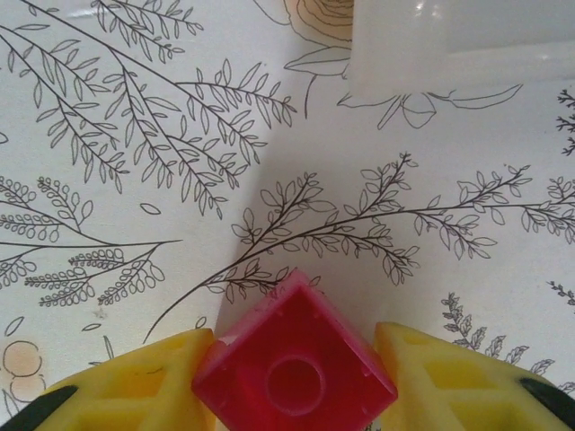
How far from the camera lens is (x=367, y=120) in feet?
0.309

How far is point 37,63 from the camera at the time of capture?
3.71 inches

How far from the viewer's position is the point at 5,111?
94mm

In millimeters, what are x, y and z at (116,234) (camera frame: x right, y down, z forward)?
(-47, 5, 95)

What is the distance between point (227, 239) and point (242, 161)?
2.1cm

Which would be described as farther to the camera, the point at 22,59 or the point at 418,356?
the point at 22,59

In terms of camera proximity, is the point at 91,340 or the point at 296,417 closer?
the point at 296,417

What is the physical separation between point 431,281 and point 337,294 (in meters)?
0.026

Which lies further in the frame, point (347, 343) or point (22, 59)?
point (22, 59)

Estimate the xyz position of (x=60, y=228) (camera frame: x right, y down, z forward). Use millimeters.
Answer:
(-63, 3, 95)

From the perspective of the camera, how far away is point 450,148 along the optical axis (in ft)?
0.310

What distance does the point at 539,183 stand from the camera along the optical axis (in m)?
0.094

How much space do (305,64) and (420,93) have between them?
0.032 m

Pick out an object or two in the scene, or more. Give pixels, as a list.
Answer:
- white tray (449,45)

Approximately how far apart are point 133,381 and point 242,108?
7.0 centimetres

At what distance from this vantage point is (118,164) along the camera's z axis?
0.310 feet

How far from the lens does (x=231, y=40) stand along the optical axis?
9.4cm

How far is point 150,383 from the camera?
0.073m
